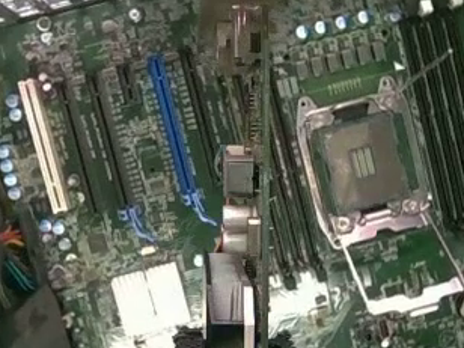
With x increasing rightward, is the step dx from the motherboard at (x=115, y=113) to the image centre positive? yes
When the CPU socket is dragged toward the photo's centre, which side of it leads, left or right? left
